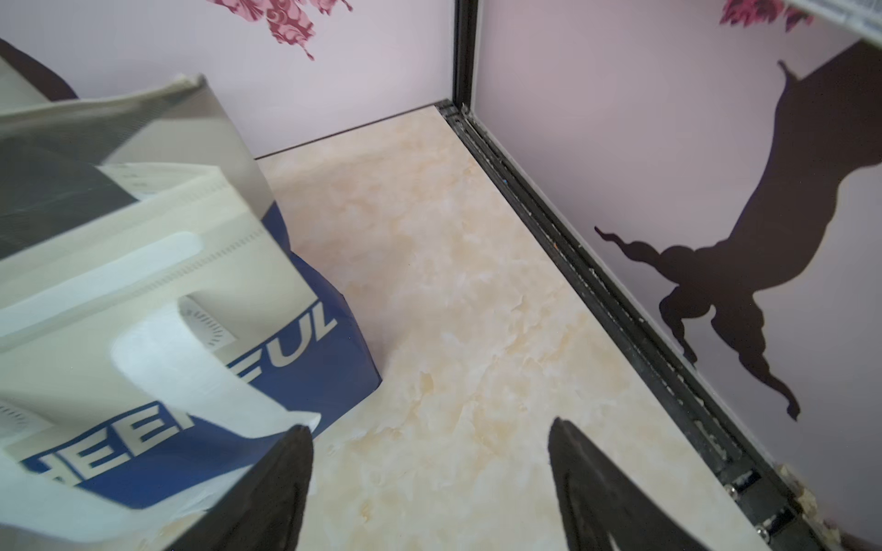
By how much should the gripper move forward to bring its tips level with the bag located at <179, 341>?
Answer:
0.050 m.
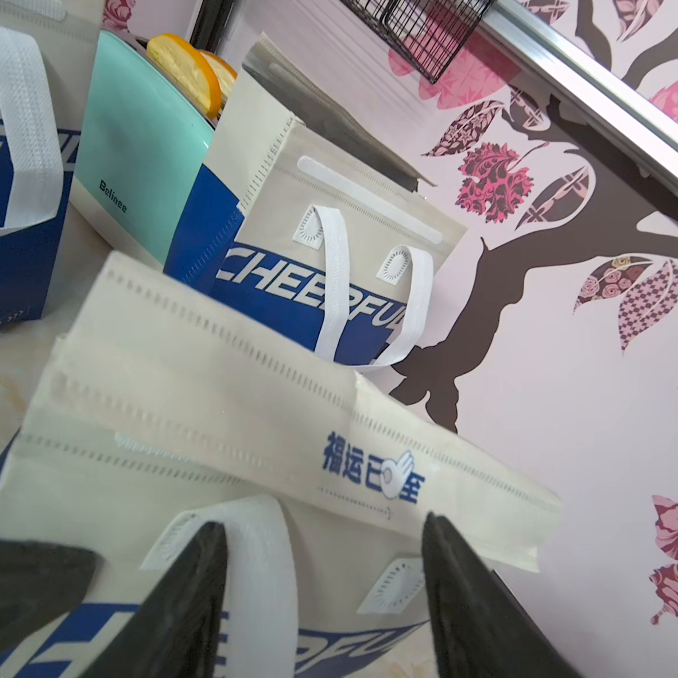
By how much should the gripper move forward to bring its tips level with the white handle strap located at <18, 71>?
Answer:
0.172 m.
